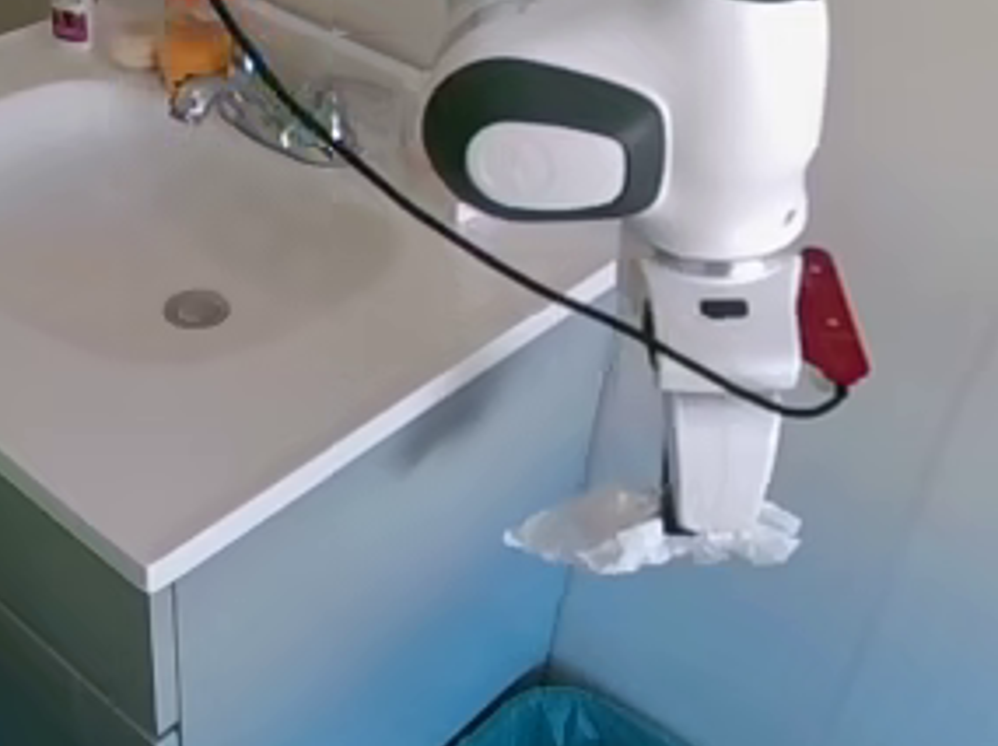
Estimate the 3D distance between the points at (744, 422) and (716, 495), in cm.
4.0
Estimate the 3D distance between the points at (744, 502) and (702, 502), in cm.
1.9
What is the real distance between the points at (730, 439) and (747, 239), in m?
0.090
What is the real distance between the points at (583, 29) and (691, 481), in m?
0.212
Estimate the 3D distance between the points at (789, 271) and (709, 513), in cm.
11.8
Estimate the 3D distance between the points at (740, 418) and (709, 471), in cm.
2.9
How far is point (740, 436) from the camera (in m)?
0.619
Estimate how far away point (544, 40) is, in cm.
58.8
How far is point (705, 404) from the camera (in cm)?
62.0
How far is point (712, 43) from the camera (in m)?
0.567
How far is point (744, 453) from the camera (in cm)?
62.2
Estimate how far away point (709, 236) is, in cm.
62.0
